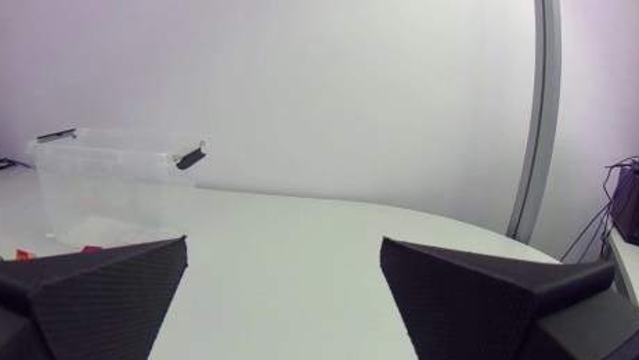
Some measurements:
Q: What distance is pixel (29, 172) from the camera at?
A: It's about 69 centimeters away.
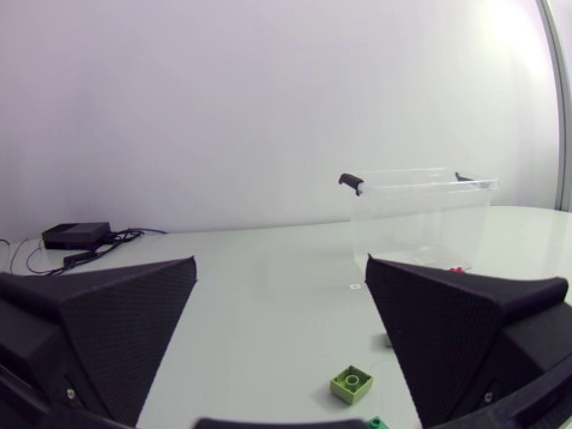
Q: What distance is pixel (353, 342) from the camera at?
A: It's about 32 centimeters away.
